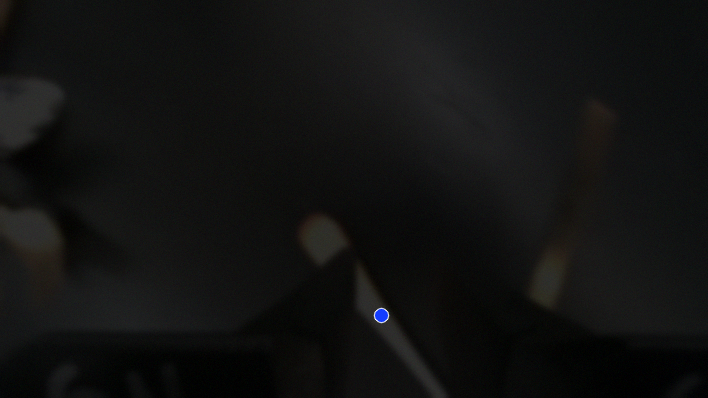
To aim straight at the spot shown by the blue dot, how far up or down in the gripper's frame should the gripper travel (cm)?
down 5.7 centimetres
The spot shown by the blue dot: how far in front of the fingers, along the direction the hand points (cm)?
4.6 centimetres
